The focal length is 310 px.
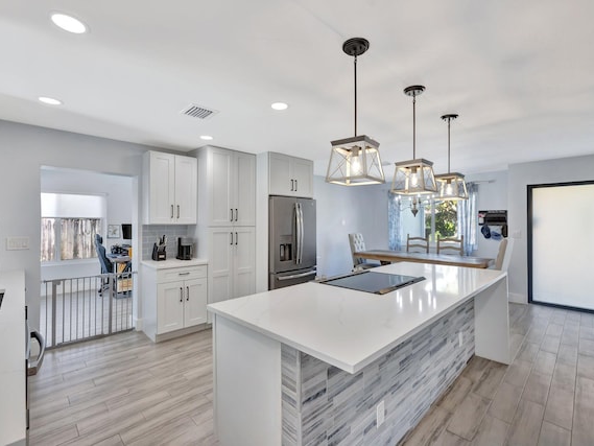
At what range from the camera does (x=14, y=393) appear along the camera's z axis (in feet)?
2.69

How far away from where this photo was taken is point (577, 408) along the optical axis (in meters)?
2.19

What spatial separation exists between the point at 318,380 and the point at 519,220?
498 centimetres

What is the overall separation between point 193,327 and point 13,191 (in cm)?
231

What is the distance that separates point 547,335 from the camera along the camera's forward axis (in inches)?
141

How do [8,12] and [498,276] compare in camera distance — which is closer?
[8,12]

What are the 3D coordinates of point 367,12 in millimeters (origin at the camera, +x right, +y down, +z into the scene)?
(325, -968, 1406)

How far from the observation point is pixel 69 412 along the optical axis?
217cm

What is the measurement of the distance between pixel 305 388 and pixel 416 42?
5.94 feet

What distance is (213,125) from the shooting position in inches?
119

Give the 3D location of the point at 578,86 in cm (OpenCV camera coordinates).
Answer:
(199, -97, 217)

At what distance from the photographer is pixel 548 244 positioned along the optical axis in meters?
4.74

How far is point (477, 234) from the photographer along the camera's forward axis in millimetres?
6302

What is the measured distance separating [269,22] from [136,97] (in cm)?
140

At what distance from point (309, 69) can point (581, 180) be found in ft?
15.5

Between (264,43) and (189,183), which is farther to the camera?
(189,183)

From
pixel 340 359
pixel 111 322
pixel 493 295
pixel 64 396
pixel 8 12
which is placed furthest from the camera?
pixel 111 322

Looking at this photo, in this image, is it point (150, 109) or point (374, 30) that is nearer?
point (374, 30)

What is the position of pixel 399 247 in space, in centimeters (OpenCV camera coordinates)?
(243, 57, 729)

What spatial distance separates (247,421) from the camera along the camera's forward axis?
61.0 inches

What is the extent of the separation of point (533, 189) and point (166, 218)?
5.47 m

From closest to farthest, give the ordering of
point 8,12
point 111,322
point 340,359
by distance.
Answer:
point 340,359 → point 8,12 → point 111,322

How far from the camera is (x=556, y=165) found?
4.60 m
